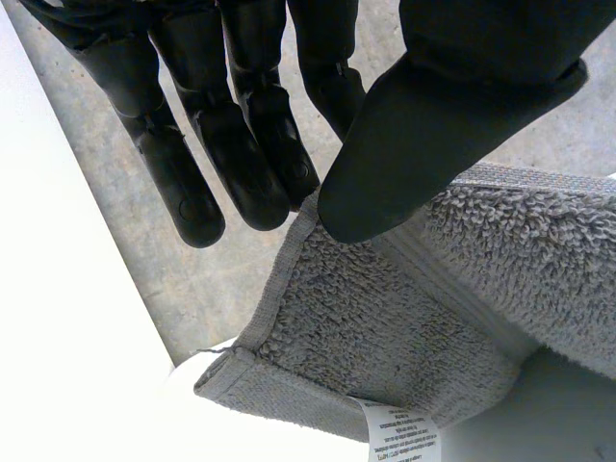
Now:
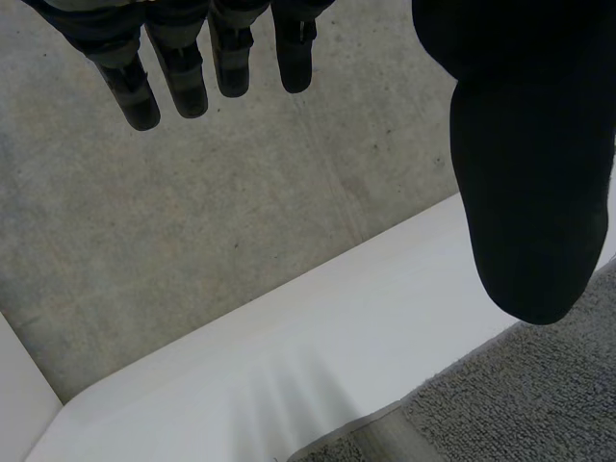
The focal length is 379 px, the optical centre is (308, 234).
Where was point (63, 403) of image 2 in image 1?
[174, 366]
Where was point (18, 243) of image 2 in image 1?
[149, 227]
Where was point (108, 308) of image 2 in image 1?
[214, 288]
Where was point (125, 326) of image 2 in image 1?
[227, 305]
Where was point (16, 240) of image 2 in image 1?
[148, 225]
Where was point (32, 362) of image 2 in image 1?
[154, 327]
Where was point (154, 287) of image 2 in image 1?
[253, 273]
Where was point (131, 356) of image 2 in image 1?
[231, 332]
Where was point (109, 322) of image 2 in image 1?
[214, 301]
